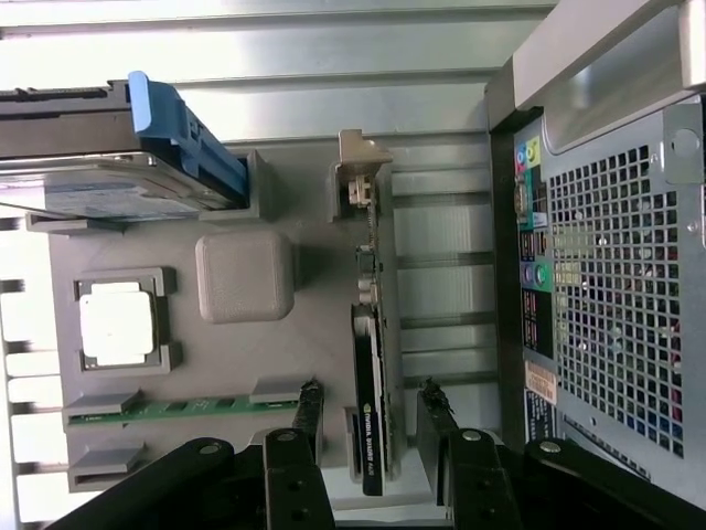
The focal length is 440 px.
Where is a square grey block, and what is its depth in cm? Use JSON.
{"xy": [246, 267], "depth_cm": 13.6}
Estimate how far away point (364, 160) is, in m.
0.157
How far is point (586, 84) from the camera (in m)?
0.216
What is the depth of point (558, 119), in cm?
22.2
